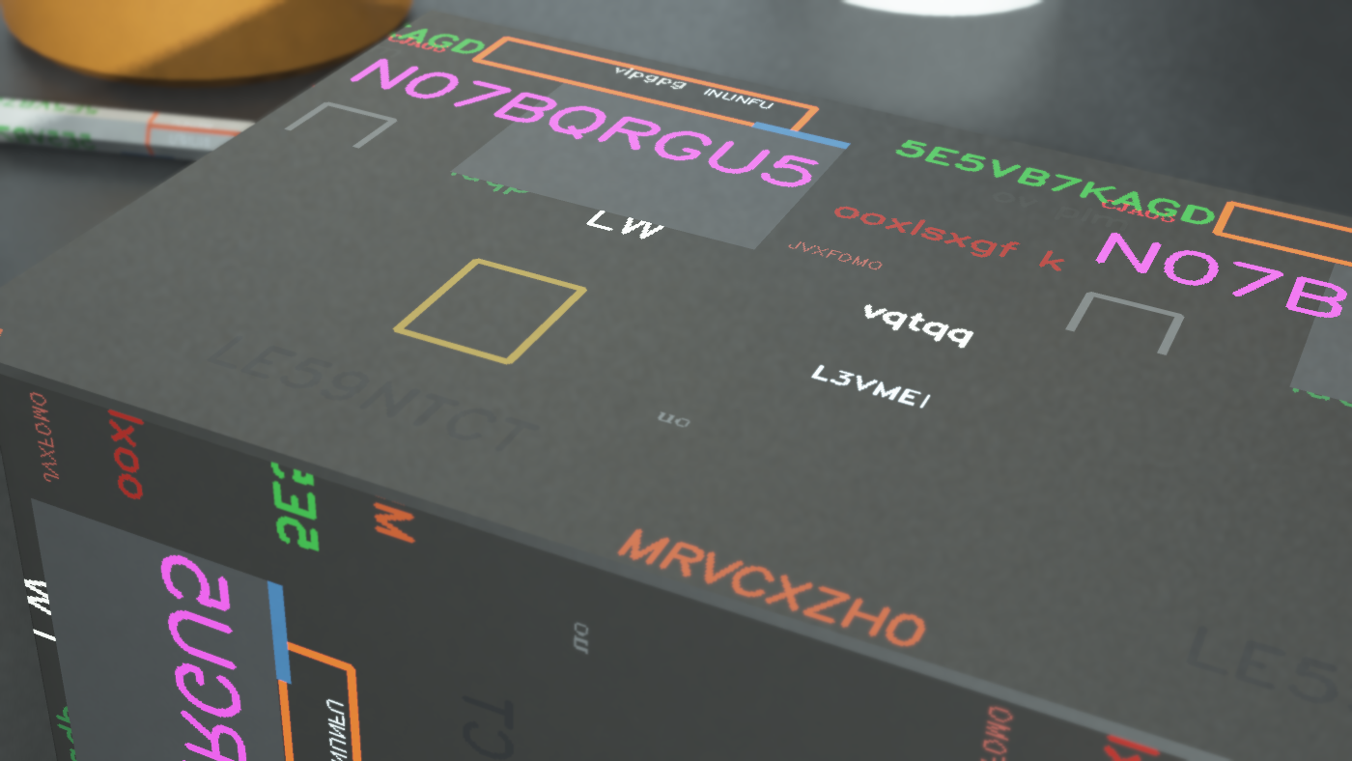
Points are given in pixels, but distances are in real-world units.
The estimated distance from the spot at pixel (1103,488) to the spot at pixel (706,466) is 0.04m.
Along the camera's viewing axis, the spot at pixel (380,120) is 0.26m out.
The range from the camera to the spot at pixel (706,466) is 0.20m.
